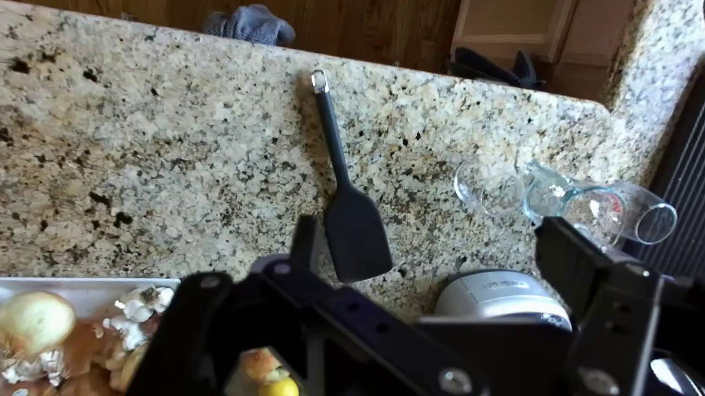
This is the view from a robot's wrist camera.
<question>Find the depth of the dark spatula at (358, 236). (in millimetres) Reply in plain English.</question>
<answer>The dark spatula at (358, 236) appears at a camera distance of 645 millimetres.</answer>
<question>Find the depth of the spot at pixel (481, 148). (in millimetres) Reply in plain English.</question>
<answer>The spot at pixel (481, 148) appears at a camera distance of 642 millimetres.</answer>
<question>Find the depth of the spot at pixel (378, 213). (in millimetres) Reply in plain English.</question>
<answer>The spot at pixel (378, 213) appears at a camera distance of 646 millimetres.</answer>
